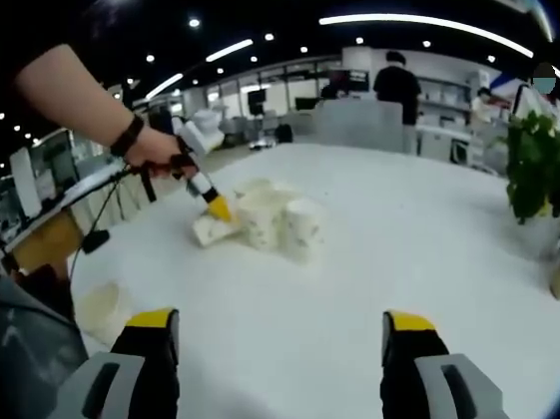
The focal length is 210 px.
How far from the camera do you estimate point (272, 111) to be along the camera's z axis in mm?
4753

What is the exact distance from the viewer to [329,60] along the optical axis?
4207 mm

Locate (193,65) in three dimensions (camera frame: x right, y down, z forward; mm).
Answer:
(-2126, -3624, 4057)

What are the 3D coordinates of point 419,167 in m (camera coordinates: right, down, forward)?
(0.557, -0.176, 0.704)

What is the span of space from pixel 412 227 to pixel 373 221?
8.4cm

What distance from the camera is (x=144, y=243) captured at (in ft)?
1.32

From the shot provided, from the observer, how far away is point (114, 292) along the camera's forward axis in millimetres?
163

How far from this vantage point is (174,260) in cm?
34.6

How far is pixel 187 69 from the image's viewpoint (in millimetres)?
4145

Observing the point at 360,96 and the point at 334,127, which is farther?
the point at 360,96

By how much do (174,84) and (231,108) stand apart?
1.89 meters

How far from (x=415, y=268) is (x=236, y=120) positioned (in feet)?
18.16

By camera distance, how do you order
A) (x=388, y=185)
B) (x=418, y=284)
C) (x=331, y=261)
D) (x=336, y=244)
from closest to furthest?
(x=418, y=284) < (x=331, y=261) < (x=336, y=244) < (x=388, y=185)

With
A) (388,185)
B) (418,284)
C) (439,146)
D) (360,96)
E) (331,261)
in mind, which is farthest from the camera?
(360,96)

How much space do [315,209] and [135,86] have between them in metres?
6.31

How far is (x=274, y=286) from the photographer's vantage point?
0.28 m

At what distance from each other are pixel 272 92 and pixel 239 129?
1350mm

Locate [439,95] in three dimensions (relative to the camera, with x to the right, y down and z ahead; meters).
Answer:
(3.309, -2.430, 2.985)

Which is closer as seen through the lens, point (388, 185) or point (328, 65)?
point (388, 185)

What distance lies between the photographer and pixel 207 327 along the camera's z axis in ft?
0.73

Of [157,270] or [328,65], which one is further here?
[328,65]

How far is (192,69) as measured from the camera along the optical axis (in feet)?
13.62

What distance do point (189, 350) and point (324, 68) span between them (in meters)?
5.70
